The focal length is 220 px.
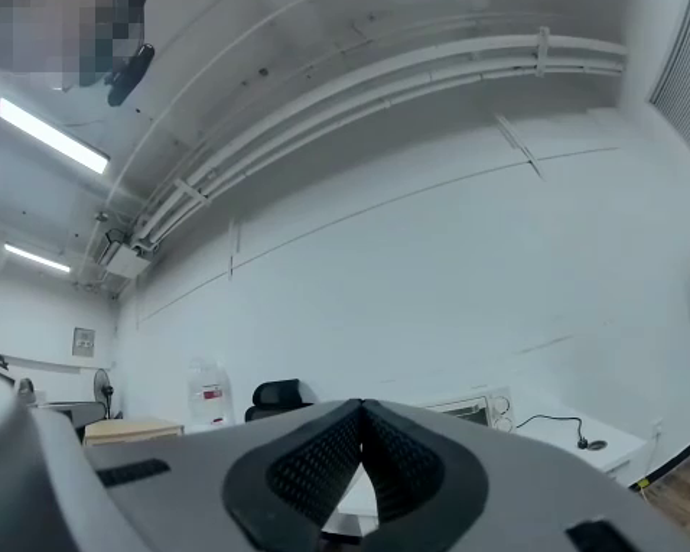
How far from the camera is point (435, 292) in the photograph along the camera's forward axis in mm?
1071

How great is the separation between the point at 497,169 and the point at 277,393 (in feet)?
6.43

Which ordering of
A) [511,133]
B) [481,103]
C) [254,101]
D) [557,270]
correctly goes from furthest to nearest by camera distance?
[254,101] → [481,103] → [511,133] → [557,270]

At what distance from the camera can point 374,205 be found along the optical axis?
141.2 centimetres

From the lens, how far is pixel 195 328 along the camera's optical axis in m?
1.89

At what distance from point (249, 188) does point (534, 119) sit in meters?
2.69

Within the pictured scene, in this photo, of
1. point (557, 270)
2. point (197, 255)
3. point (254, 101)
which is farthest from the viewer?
point (197, 255)

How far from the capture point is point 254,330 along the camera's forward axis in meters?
1.53

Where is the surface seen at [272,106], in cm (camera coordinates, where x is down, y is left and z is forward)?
(-153.5, 68.2, 168.3)

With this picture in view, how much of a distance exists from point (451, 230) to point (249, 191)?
6.657 feet

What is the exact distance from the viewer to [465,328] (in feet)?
3.11

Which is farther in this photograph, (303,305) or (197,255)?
(197,255)

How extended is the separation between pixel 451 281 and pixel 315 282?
83.1 centimetres

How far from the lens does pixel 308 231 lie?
5.219 feet

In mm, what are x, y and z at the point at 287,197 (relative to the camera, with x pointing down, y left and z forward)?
(-684, 499, 1838)

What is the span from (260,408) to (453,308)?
1294 millimetres

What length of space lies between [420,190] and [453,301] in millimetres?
745

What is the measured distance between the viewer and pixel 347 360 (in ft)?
3.81

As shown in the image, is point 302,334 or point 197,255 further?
point 197,255

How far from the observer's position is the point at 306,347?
4.260 ft

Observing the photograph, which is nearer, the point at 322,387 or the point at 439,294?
the point at 439,294

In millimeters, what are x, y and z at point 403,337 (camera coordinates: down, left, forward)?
(318, -302, 1070)

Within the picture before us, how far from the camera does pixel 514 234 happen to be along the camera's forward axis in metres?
0.97
